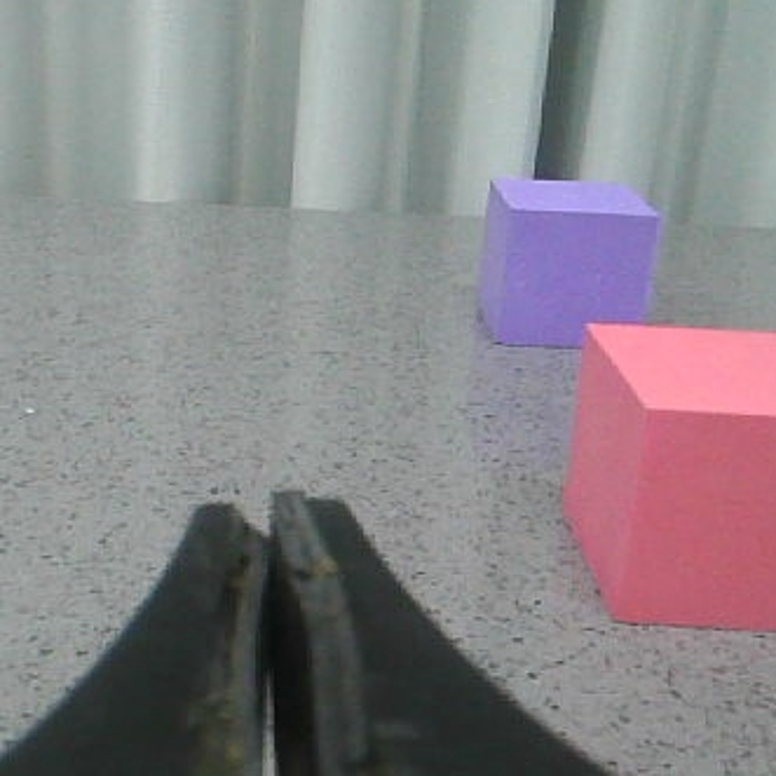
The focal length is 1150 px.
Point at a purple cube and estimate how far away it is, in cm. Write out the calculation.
Position in the image: (570, 263)
Endpoints: (482, 260), (655, 267)
Apparent size = sqrt((655 - 482)**2 + (267 - 260)**2) = 173 px
Physical size ~ 7.3 cm
Distance = focal length * physical size / apparent size = 1150 * 7.3 / 173 = 48.5 cm
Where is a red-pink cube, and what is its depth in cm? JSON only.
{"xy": [727, 479], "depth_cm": 28.3}
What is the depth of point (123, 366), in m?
0.446
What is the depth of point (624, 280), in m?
0.479
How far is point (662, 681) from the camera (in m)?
0.275
